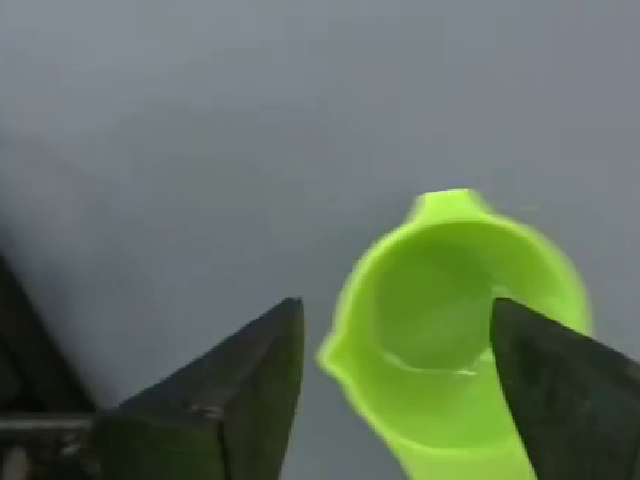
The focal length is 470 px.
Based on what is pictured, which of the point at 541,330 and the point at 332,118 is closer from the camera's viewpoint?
the point at 541,330

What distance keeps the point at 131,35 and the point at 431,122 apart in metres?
0.125

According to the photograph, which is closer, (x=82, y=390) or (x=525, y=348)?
(x=525, y=348)

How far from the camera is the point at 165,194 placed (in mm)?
199

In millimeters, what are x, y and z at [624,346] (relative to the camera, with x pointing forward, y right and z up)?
(203, 139, -49)

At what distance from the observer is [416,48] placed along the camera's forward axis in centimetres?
18.8

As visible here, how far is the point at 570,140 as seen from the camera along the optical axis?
0.192 metres

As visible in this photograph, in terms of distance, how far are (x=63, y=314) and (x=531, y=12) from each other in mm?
232

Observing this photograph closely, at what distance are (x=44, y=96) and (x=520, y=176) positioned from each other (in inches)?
7.75

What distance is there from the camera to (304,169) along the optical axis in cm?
19.6

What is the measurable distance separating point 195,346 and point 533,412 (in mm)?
154

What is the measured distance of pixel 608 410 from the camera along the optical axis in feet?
0.203

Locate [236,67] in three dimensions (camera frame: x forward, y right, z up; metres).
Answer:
(0.191, -0.033, 0.069)

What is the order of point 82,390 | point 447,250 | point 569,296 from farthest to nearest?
1. point 82,390
2. point 447,250
3. point 569,296

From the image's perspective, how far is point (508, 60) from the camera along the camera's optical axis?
18.8 centimetres

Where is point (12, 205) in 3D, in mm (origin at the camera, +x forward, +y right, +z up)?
(200, -125, 14)

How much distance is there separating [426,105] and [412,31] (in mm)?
30

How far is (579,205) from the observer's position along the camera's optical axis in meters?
0.195

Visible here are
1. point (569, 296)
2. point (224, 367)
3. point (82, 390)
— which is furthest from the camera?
point (82, 390)

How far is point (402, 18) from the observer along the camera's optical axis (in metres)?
0.186

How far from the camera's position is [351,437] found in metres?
0.212

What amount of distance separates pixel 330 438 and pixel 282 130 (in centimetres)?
13.7
